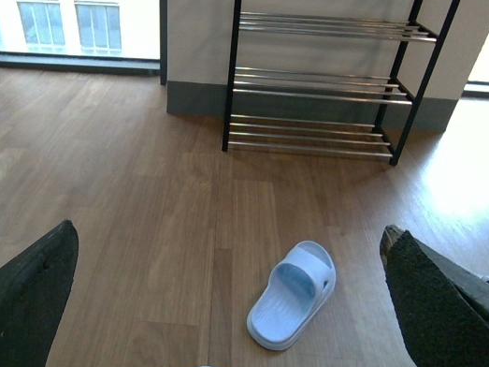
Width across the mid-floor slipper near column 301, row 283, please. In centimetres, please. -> 9.4cm.
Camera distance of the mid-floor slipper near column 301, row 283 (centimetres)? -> 65.3cm.
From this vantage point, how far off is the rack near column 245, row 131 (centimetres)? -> 120.4cm.
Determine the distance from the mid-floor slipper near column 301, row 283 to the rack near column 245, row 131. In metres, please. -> 0.627m.
